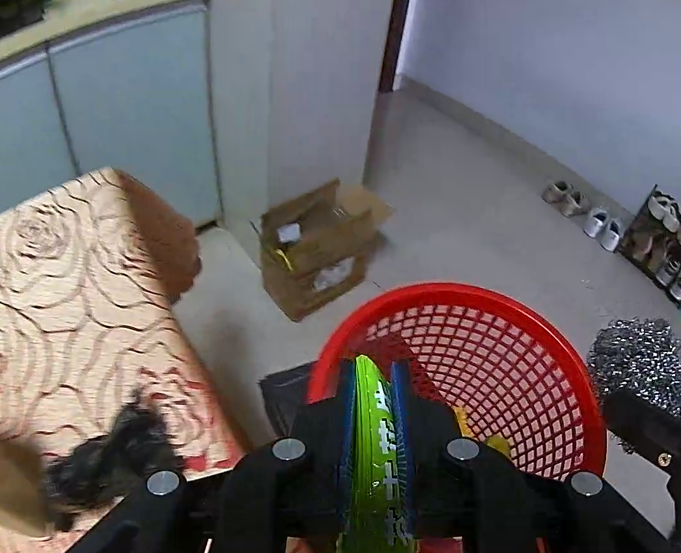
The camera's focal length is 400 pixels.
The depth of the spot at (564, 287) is 1.232 meters.
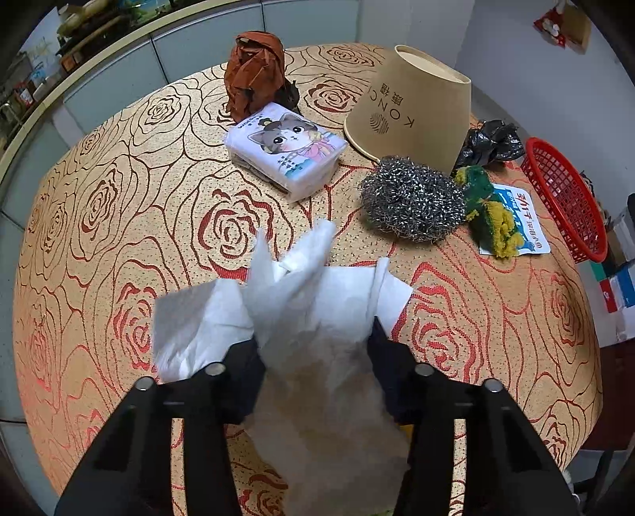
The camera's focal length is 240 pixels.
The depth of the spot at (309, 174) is 0.134 meters.
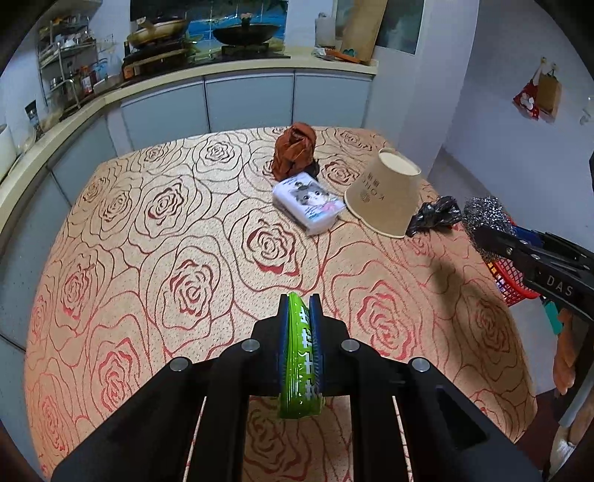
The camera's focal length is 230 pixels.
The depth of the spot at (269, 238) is 0.244 meters.
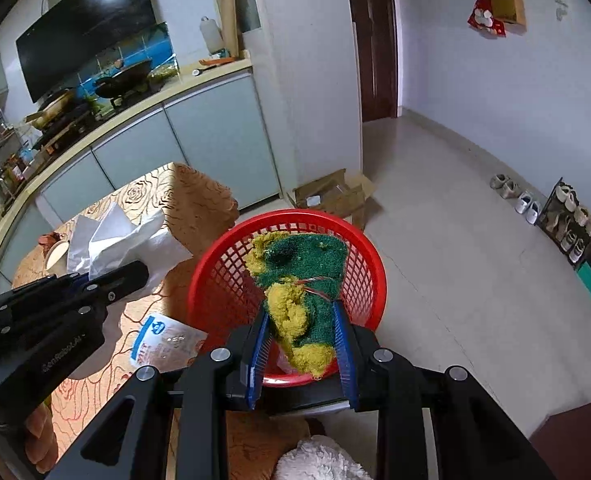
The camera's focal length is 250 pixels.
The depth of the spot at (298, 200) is 1.042 meters.
